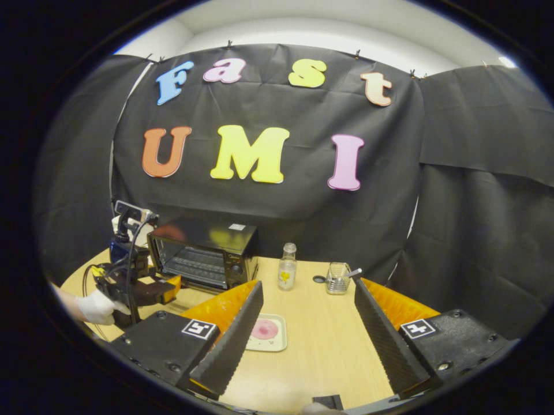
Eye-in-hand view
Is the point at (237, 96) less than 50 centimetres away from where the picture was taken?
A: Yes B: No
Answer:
B
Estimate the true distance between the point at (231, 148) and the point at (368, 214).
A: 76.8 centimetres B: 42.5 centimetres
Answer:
A
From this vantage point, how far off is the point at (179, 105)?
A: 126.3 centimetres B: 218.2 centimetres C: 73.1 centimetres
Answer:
C
